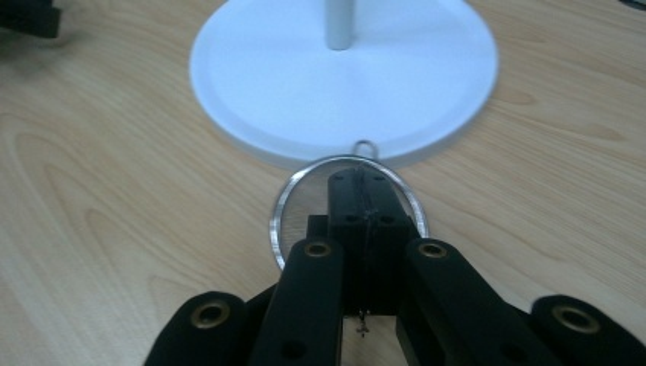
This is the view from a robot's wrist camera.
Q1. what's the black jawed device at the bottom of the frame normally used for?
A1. It's a gripper, used for grasping and holding objects.

Q2. What's the z-distance of the round white disc at (343, 75) from the camera? Tell me briefly.
A2. 21.4 cm or so.

Q3. Estimate how far from the lens the spot at (351, 17) is. Tell me briefly.
A3. It's 21.4 cm away.

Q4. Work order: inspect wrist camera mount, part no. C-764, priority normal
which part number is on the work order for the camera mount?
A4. The part number is C-764.

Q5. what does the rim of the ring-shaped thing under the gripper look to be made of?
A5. Shiny metal

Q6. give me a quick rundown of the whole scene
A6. A black gripper reaches in from the bottom over a light wood-grain surface, with its jaws above a round mesh piece that has a metal rim and a small loop. Just beyond it is a round white base with a pole rising from it. Parts of dark objects show at the top left and top right edges.

